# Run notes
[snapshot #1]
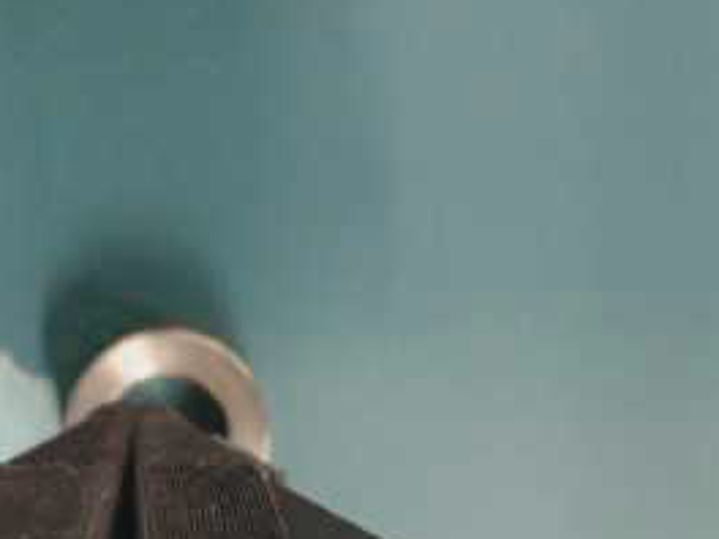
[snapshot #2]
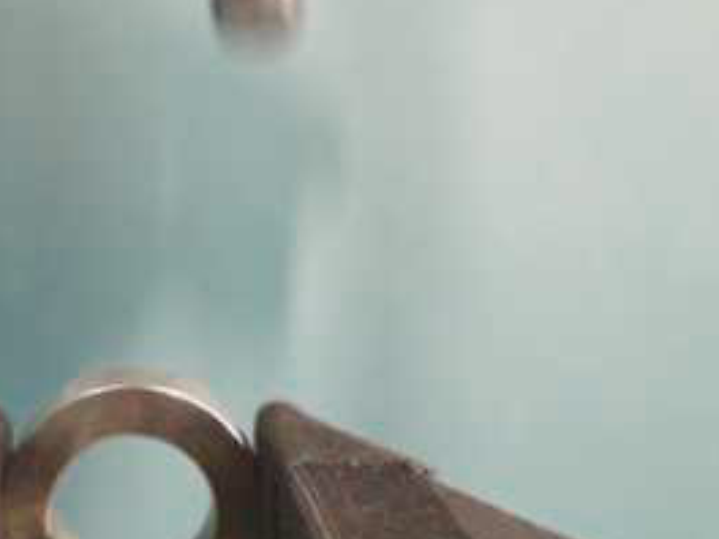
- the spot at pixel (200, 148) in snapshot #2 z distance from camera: 306 mm
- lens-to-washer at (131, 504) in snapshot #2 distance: 280 mm
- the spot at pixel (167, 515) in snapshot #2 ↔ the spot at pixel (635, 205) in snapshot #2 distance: 103 mm
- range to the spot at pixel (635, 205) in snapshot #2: 319 mm
